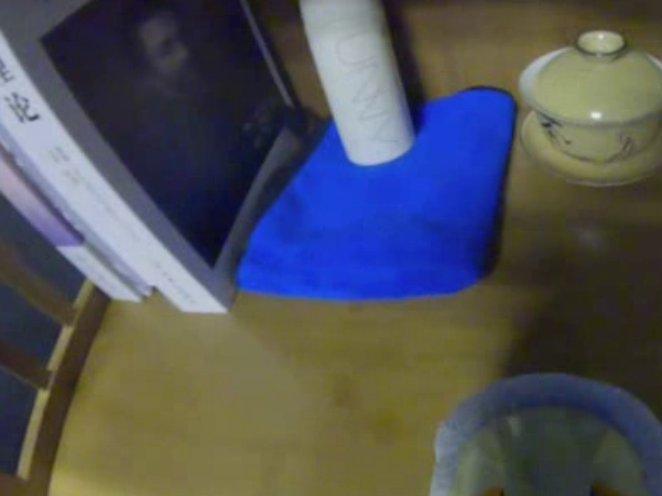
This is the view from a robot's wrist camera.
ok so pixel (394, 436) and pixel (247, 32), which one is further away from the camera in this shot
Pixel (247, 32).
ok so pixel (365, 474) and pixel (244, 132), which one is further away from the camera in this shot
Pixel (244, 132).
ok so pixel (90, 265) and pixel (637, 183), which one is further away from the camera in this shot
Pixel (90, 265).
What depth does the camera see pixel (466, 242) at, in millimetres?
256 millimeters.
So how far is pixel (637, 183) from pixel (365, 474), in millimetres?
219 millimeters.
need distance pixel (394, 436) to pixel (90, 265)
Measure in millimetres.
209 millimeters.
